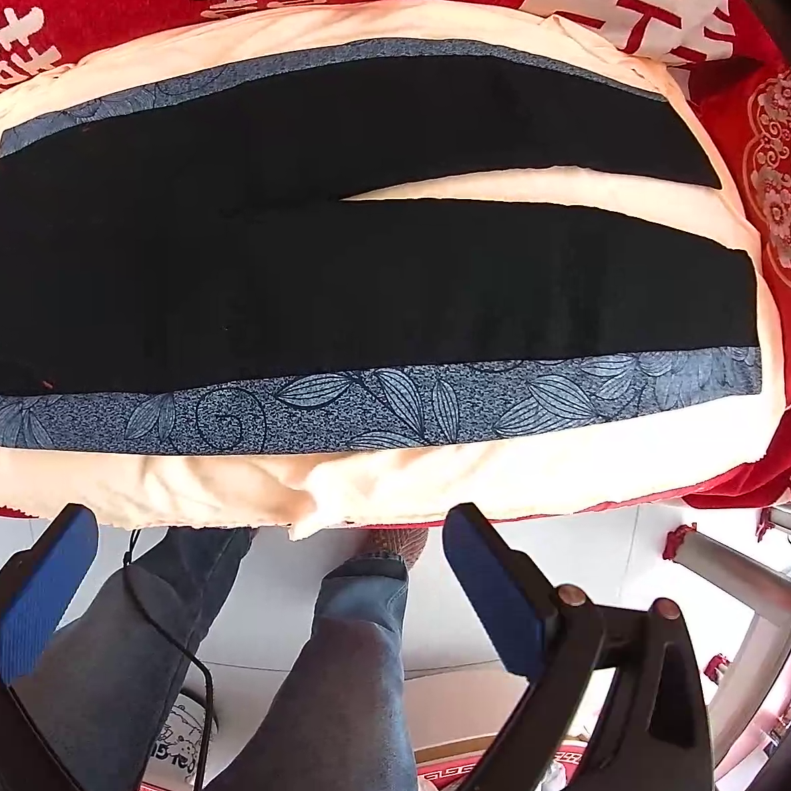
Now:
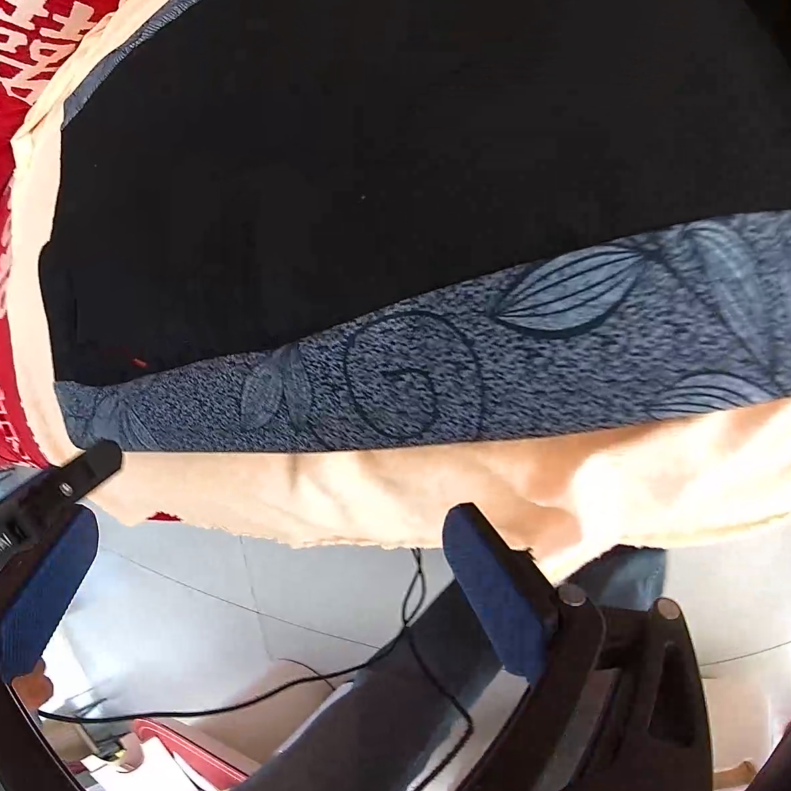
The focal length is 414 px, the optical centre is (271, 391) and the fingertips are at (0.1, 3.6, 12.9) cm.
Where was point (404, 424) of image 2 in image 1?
[223, 442]
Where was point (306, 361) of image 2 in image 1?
[176, 404]
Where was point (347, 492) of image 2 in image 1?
[177, 485]
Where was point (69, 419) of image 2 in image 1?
out of view
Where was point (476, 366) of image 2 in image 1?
[264, 417]
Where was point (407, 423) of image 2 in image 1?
[225, 441]
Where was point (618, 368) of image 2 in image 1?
[333, 425]
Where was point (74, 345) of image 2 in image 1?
out of view
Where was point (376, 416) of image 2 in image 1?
[209, 437]
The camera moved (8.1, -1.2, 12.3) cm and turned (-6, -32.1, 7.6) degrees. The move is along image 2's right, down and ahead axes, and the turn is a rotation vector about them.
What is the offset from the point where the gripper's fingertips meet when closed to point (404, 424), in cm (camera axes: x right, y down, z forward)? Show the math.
Same point in image 1: (223, 442)
Lens distortion: too large to triangulate
Depth ~ 13.9 cm
Right of the camera ~ 4.7 cm
Down from the camera ~ 1.2 cm
From the fingertips = (right, down, depth) - fingertips = (4.7, 1.2, 13.9) - (0.1, 3.6, 12.9) = (4.6, -2.4, 1.0) cm
Would closing now pinch that exact spot? no
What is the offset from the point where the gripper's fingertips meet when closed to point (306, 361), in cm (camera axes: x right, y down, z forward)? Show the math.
Same point in image 1: (176, 404)
Lens distortion: small
Corrected for the turn = (176, 404) rotated by (6, 32.1, -7.6) degrees = (414, 356)
Parallax in x = 414 - 306 = 108 px
Pixels from centre = 414 - 271 = 143 px
Depth = (focal length * move right - pixels from centre * move ahead) / parallax = (414 * 8.1 - 143 * 12.3) / 108 = (3353.4 - 1758.9) / 108 = 1594.5 / 108 = 14.8 cm
Right of the camera = (x - centre x) * depth / focal length = (306 - 271) * 14.8 / 414 = 1.3 cm
Down from the camera = (y - centre y) * depth / focal length = (361 - 391) * 14.8 / 414 = -1.1 cm
From the fingertips = (right, down, depth) - fingertips = (1.3, -1.1, 14.8) - (0.1, 3.6, 12.9) = (1.2, -4.7, 1.9) cm
Would closing now pinch that exact spot? no
